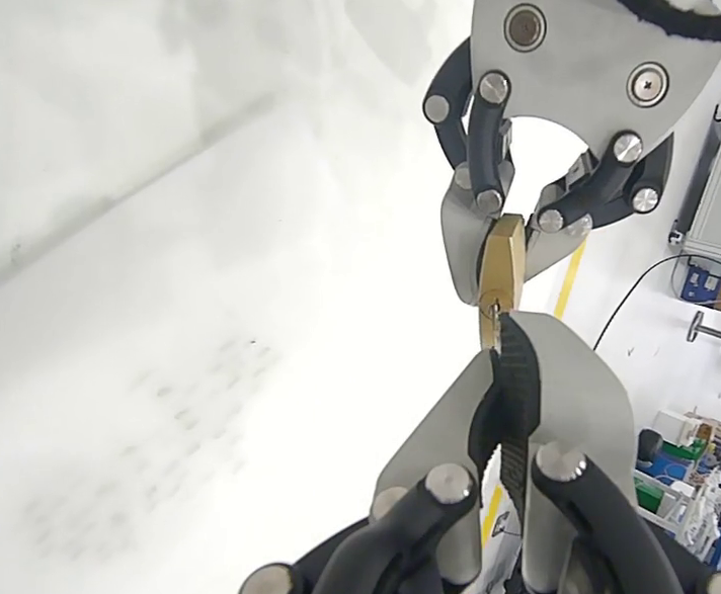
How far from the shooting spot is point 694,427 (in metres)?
4.036

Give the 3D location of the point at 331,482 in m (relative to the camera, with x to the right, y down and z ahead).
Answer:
(-0.020, 0.142, 0.375)

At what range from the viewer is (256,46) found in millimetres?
262

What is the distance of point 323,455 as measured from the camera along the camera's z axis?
0.362m

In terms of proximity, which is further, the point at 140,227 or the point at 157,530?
the point at 157,530

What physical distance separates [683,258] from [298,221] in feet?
12.633

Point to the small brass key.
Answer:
(490, 328)

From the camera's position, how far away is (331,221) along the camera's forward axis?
314 mm

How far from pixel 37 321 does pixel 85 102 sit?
94 millimetres

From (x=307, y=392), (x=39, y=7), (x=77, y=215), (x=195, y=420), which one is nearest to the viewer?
(x=39, y=7)

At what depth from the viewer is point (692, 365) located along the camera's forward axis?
4.558 meters

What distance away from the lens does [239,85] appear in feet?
0.859

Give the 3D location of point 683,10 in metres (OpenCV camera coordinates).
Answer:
(0.084, -0.078, 0.116)

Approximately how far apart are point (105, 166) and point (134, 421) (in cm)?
12.5

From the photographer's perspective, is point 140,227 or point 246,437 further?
point 246,437

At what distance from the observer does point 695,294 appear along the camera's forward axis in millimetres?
3320

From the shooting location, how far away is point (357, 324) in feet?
1.148

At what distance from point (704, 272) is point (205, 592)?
4113 mm

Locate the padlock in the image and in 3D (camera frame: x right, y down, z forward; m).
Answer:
[501, 266], at (0.051, -0.012, 0.166)
